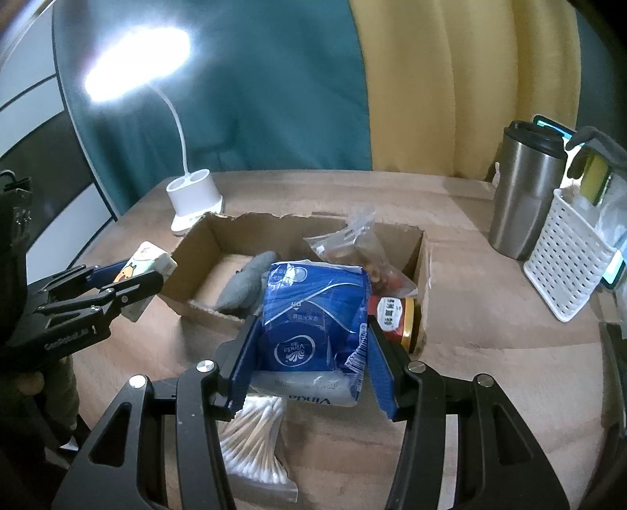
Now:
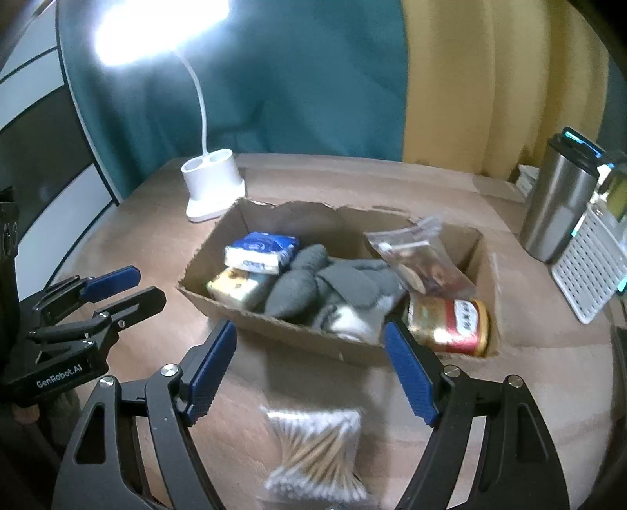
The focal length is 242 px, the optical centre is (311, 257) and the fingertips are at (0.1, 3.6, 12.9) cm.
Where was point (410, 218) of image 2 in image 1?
[346, 221]
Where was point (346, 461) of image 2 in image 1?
[270, 444]
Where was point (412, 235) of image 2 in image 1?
[344, 236]
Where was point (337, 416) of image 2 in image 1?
[263, 399]
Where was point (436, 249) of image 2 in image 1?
[366, 248]
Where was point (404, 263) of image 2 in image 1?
[340, 263]
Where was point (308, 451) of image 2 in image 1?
[235, 429]
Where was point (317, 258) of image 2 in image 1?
[266, 261]
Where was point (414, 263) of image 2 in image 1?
[349, 263]
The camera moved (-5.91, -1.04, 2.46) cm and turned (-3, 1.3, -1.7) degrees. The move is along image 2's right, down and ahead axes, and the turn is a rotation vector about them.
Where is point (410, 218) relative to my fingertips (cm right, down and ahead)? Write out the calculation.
In image 1: (346, 221)
Lens distortion: too large to triangulate
Estimated depth ≈ 20.3 cm
Right of the camera ≈ 9.0 cm
Down from the camera ≈ -3.5 cm
From the fingertips = (right, down, depth) - fingertips = (9.0, -3.5, 20.3) - (0.1, 3.6, 12.9) = (8.9, -7.1, 7.4) cm
Between the fingers? no
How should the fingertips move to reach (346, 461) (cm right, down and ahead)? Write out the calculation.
In image 1: (270, 444)
Lens distortion: too large to triangulate
Estimated depth ≈ 12.2 cm
Right of the camera ≈ 2.5 cm
Down from the camera ≈ 14.2 cm
From the fingertips = (right, down, depth) - fingertips = (2.5, 14.2, 12.2) - (0.1, 3.6, 12.9) = (2.4, 10.6, -0.7) cm
Between the fingers? no
